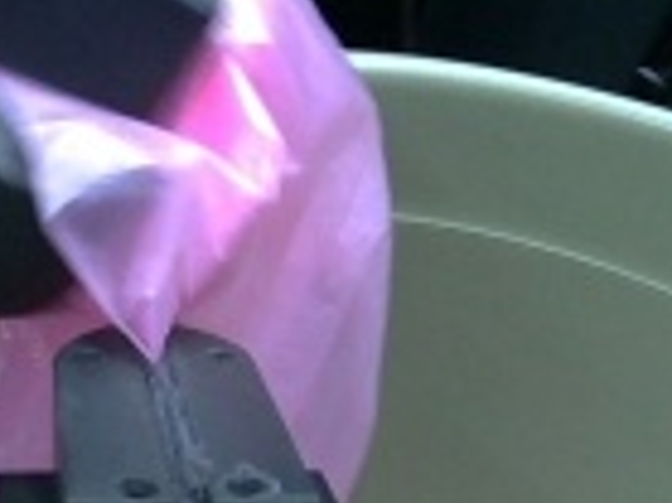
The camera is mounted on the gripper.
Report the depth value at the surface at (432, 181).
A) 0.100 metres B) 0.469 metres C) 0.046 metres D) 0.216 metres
D) 0.216 metres

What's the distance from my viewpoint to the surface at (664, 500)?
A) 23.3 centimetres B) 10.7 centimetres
A) 23.3 centimetres

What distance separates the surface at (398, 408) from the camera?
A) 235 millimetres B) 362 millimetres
A) 235 millimetres

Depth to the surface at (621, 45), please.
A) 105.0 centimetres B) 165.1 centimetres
B) 165.1 centimetres

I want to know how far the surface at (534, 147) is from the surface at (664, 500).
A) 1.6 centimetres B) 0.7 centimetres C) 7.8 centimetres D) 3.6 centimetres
C) 7.8 centimetres

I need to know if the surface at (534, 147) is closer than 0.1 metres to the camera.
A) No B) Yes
A) No

